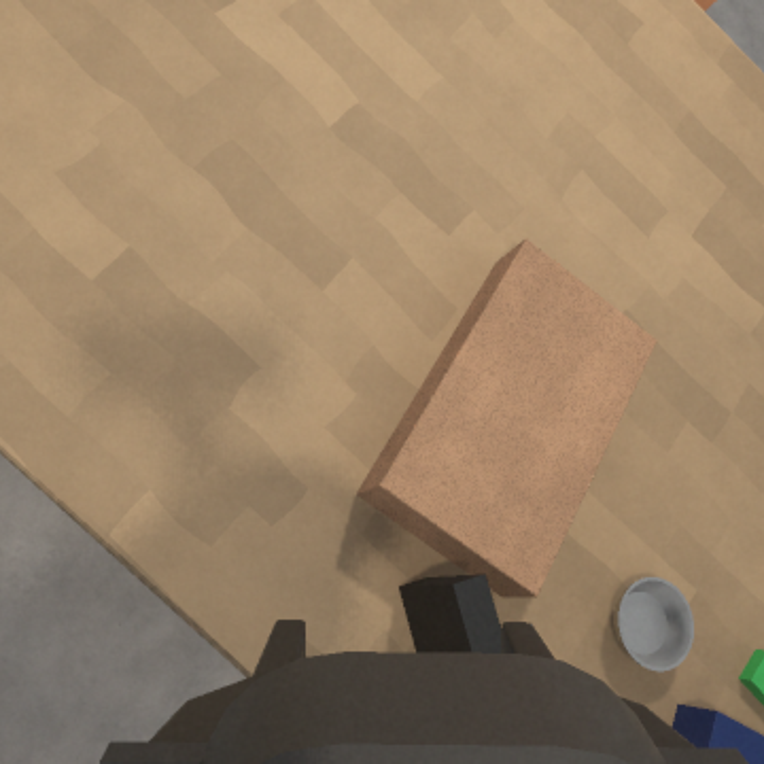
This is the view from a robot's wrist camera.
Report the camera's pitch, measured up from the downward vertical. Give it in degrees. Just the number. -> 26
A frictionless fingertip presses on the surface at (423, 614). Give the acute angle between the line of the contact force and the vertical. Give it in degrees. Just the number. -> 90
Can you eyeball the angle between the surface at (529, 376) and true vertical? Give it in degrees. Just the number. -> 90
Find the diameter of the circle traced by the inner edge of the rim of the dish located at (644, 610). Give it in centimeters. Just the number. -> 5.9
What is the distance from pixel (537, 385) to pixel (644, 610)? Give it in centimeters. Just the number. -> 18.8
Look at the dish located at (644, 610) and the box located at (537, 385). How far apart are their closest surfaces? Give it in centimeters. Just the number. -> 7.2
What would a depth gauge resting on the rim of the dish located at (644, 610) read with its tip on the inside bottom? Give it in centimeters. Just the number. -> 1.6
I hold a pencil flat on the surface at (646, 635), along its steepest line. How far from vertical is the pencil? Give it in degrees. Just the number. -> 90
